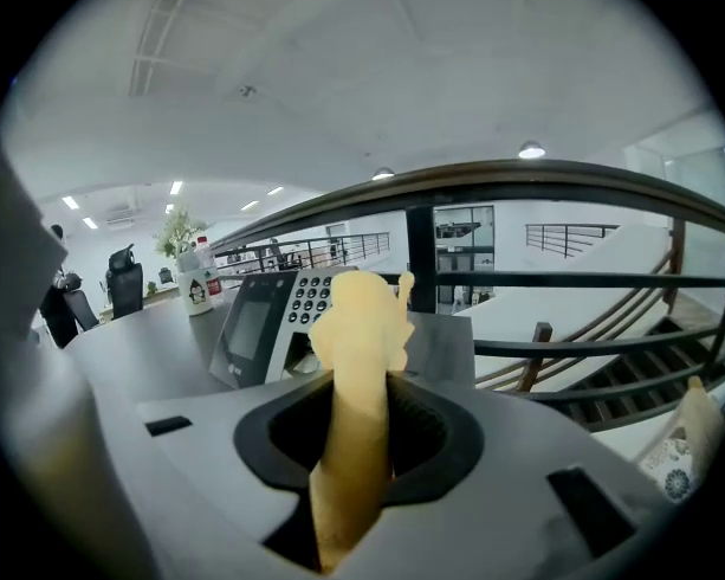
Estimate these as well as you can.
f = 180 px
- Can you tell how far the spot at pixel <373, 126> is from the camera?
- Relative to the camera, the spot at pixel <373, 126> sits at a depth of 2.842 m.
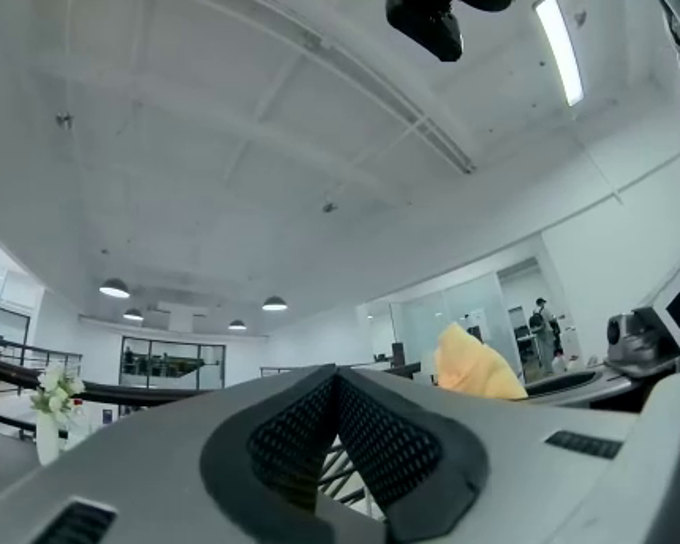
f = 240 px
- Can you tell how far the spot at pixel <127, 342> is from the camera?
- Relative to the camera, the spot at pixel <127, 342> sits at a depth of 5.168 m.
